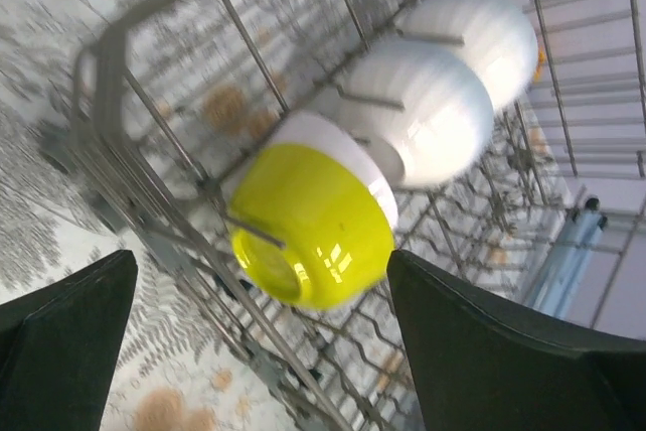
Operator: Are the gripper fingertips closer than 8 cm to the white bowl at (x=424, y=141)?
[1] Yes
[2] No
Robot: 2
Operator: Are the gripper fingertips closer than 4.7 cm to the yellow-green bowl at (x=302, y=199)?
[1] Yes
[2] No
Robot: 2
